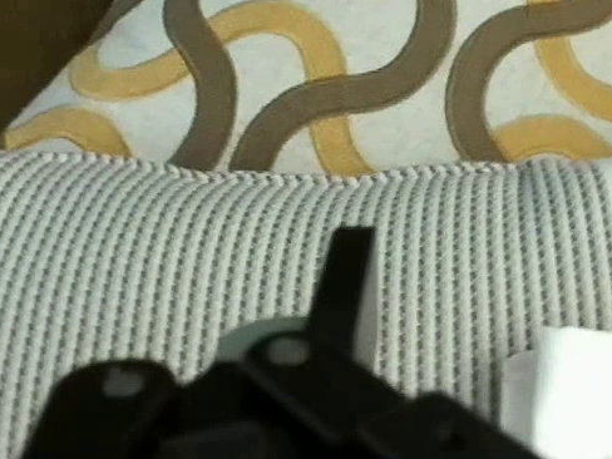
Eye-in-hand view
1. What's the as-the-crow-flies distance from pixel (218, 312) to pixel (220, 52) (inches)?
7.0 inches.
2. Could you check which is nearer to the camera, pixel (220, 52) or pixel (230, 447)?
Pixel (230, 447).
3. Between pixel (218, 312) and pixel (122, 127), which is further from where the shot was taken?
Pixel (122, 127).
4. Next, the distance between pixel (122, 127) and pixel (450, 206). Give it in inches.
7.2 inches.
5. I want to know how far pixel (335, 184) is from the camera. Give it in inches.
16.5 inches.
